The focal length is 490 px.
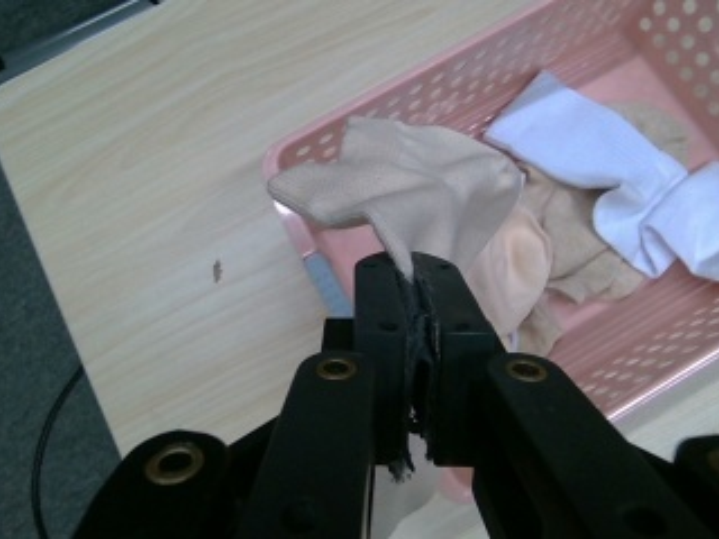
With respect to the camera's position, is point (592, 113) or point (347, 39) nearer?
point (592, 113)

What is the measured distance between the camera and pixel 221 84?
37.1 cm

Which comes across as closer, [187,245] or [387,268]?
[387,268]

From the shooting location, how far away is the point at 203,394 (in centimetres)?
32.8

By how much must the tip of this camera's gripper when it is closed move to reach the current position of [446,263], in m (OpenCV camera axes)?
(0.012, -0.009, 0.008)

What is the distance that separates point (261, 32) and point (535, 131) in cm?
22.0

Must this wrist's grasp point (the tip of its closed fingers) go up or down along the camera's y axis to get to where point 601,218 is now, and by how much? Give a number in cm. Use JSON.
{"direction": "up", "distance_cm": 3.9}

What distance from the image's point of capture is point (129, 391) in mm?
331

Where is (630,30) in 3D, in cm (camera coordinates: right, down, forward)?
(19.6, -17.3, 35.0)

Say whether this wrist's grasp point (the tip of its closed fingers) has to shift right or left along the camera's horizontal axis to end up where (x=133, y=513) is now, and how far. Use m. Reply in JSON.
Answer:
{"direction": "left", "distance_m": 0.033}

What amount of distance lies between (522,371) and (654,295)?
0.977 ft

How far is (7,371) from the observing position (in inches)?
38.71

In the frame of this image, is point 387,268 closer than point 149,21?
Yes

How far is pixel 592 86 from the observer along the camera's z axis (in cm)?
35.2

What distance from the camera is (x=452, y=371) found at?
0.271 feet

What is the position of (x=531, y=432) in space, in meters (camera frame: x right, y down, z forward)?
(0.022, 0.020, 0.061)

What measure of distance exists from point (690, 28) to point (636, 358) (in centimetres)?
21.5

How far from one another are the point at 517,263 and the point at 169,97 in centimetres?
28.3

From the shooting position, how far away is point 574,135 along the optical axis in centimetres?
33.0

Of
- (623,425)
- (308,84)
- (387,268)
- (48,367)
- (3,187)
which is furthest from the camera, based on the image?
(3,187)

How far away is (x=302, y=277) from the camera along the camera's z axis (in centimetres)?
33.9

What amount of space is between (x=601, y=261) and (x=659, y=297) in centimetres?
5.1

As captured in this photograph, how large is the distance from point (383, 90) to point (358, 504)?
0.836 ft

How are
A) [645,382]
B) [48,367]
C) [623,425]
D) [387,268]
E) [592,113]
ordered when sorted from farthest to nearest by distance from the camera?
[48,367]
[592,113]
[623,425]
[645,382]
[387,268]

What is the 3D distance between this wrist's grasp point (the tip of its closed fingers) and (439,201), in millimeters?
44

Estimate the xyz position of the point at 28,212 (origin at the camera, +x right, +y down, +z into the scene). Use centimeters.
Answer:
(-24.7, -4.3, 36.0)

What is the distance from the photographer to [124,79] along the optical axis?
0.38m
